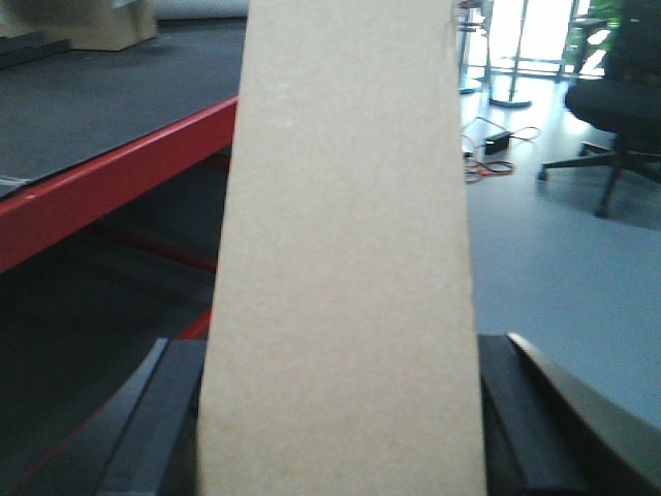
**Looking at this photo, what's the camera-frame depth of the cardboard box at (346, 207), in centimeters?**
9

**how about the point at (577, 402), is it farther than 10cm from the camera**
No

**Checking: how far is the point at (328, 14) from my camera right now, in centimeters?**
11

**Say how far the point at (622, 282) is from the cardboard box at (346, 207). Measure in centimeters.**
198

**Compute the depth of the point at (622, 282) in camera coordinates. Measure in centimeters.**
178

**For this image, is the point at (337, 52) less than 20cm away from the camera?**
Yes

